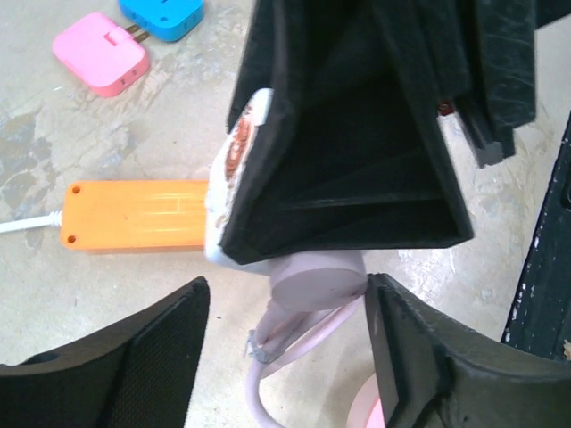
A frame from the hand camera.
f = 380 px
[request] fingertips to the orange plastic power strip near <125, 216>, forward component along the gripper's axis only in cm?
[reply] 10.2
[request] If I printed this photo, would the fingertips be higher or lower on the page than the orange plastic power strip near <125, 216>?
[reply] lower
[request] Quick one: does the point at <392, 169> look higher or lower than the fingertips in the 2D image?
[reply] higher
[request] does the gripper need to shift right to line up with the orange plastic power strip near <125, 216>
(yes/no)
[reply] no
